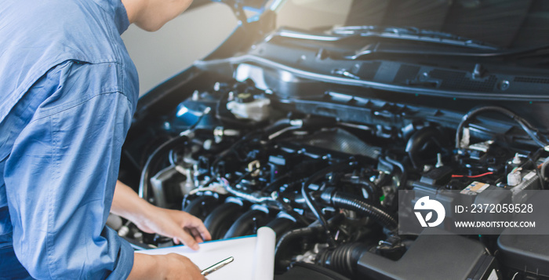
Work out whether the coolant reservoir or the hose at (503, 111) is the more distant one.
The coolant reservoir
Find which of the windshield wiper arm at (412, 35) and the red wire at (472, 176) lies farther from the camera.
The windshield wiper arm
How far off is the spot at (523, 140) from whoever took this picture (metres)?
1.86 m
